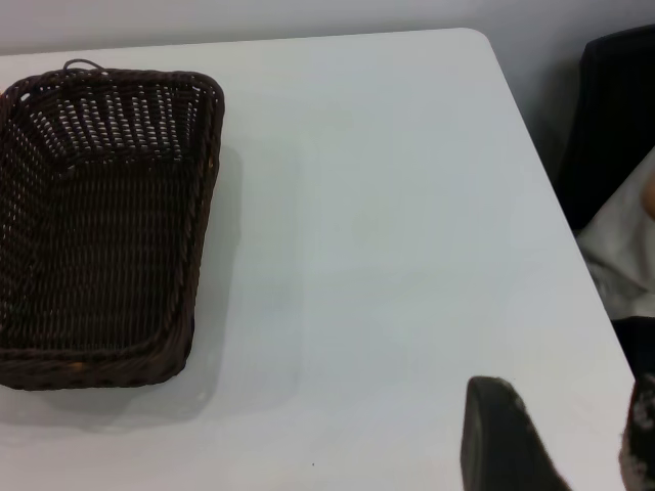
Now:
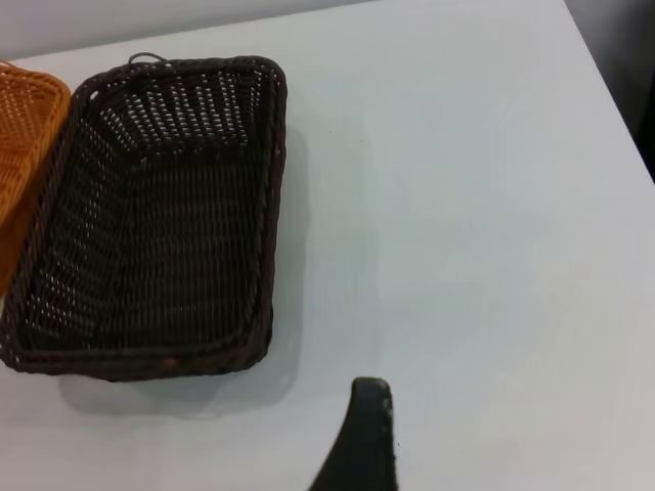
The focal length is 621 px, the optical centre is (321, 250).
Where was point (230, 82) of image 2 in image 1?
[168, 95]
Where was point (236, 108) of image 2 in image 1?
[172, 123]
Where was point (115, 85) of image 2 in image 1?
[47, 89]
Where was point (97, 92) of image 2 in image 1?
[29, 94]
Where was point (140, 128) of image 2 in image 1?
[71, 135]
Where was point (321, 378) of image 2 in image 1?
[239, 394]
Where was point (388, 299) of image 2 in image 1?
[311, 317]
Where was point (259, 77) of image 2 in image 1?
[197, 93]
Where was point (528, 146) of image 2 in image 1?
[453, 181]
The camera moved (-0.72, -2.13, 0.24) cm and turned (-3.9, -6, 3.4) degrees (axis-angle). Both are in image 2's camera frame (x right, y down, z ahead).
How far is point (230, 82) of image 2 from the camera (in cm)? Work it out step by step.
Same point in image 1: (168, 95)
Lens distortion: small
Without the rotation = (168, 95) rotated by (3.9, 6, -3.4) degrees = (223, 61)
Parallax in y = 61 - 82 = -21 px
Pixels from centre = 61 - 250 = -189 px
Depth = (focal length * move down - pixels from centre * move ahead) / parallax = (621 * (-2.13) - (-189) * 0.24) / (-21) = (-1322.73 - (-45.36)) / (-21) = -1277.37 / (-21) = 60.8 cm
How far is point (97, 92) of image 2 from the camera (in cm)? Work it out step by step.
Same point in image 1: (29, 94)
Lens distortion: small
Without the rotation = (29, 94) rotated by (3.9, 6, -3.4) degrees = (91, 71)
Parallax in y = 71 - 92 = -21 px
Pixels from centre = 71 - 250 = -179 px
Depth = (focal length * move down - pixels from centre * move ahead) / parallax = (621 * (-2.13) - (-179) * 0.24) / (-21) = (-1322.73 - (-42.96)) / (-21) = -1279.77 / (-21) = 60.9 cm
